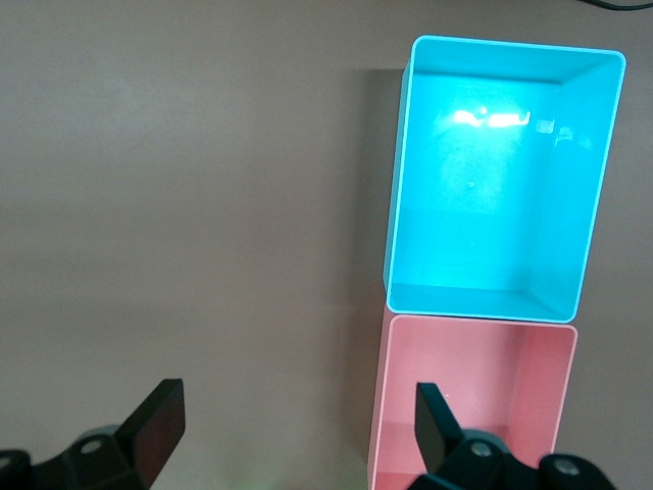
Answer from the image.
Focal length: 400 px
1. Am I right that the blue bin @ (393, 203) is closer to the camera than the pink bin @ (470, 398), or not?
Yes
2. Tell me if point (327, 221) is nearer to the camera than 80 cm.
Yes
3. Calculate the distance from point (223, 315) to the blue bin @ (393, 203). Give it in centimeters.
29.9 cm
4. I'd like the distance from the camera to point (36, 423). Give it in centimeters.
61.8 cm
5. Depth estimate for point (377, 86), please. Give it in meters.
0.533 m
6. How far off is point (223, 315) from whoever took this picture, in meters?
0.590 m
